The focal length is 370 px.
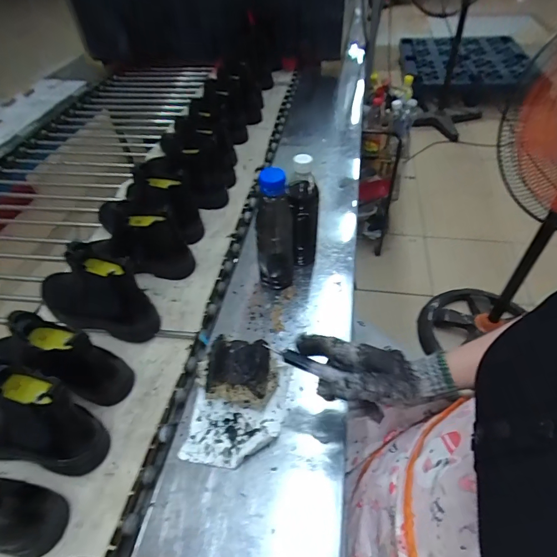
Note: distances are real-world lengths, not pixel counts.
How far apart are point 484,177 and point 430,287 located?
708mm

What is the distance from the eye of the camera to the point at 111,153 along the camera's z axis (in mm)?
1108

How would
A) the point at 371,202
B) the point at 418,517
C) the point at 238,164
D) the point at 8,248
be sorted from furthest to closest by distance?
the point at 371,202
the point at 238,164
the point at 8,248
the point at 418,517

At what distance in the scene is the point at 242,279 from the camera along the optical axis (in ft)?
2.300

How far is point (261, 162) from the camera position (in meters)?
1.065

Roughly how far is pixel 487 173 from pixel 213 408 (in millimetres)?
2036

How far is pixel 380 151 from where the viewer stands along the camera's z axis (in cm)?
138.9

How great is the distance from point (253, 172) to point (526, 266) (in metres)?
0.882

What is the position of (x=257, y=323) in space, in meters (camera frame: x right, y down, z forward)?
(-0.035, 0.076, 0.632)

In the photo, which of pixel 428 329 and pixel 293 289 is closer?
pixel 293 289

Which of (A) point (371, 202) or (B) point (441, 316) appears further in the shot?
(A) point (371, 202)

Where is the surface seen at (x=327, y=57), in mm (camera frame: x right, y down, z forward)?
(190, -864, 1460)

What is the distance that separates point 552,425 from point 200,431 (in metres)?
0.419

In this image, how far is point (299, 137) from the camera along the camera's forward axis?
119.5 centimetres

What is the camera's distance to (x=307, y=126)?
1.228 metres

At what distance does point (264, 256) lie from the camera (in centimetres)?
64.6

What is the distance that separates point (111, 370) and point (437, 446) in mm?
446

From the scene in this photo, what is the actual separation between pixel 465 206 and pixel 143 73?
163.9 centimetres

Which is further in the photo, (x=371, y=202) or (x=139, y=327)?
(x=371, y=202)

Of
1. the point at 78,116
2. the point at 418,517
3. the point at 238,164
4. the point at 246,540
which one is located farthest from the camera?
the point at 78,116

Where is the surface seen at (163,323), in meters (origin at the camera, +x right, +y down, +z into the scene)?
(-0.208, 0.081, 0.677)

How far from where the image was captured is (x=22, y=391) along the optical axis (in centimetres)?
45.5

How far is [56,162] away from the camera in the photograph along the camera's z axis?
1103 mm
